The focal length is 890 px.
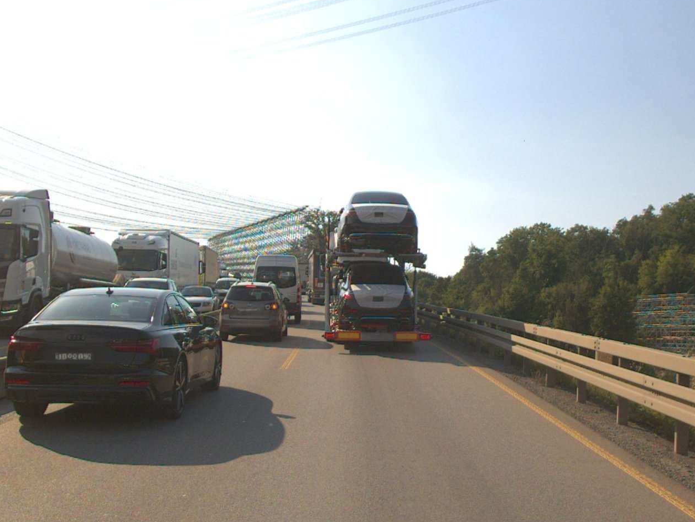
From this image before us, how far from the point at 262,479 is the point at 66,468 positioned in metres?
1.58

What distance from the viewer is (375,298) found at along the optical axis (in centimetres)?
2066

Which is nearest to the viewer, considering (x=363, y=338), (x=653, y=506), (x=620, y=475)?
(x=653, y=506)

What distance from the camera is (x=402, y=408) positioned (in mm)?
11418

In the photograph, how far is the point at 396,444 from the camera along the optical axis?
877cm

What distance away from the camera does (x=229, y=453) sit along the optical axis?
8.25 meters

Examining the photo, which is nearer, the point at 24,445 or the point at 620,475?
the point at 620,475

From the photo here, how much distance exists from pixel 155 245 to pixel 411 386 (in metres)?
31.6

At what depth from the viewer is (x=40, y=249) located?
25.1 metres

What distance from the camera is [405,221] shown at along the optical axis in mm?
20433

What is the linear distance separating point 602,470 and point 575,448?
3.63 feet

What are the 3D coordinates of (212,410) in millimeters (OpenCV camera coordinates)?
(-1660, 1757, 11062)

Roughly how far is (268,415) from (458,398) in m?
3.05

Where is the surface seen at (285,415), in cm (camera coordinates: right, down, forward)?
(-73, 175, 1061)

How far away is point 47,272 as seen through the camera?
83.9ft

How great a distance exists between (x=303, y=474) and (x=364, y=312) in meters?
13.5

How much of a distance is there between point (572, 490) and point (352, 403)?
18.0ft

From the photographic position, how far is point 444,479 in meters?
7.19

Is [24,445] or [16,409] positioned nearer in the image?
[24,445]

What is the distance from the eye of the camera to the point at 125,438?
358 inches

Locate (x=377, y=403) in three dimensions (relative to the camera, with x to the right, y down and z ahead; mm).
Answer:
(395, 1806, 11828)

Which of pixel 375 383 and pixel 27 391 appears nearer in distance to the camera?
pixel 27 391

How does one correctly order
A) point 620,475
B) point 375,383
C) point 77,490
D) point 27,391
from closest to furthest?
point 77,490
point 620,475
point 27,391
point 375,383
